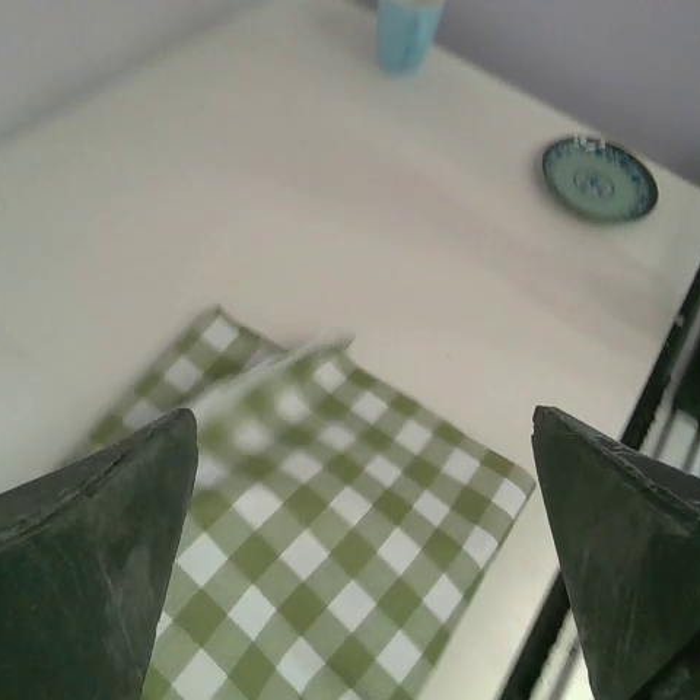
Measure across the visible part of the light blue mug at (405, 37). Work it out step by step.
Real size ≈ 7.3 cm
Opposite edges: (378, 37), (433, 37)
Size in the image = 433 - 378 = 55 px
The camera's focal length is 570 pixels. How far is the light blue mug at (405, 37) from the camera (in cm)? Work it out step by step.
Distance from the camera = focal length · real size / size in the image = 570 · 7.3 / 55 = 75.7 cm
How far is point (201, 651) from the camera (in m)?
0.392
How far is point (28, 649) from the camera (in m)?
0.076
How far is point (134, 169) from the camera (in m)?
0.624
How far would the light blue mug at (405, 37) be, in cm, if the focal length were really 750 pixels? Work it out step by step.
Distance from the camera = focal length · real size / size in the image = 750 · 7.3 / 55 = 99.5 cm
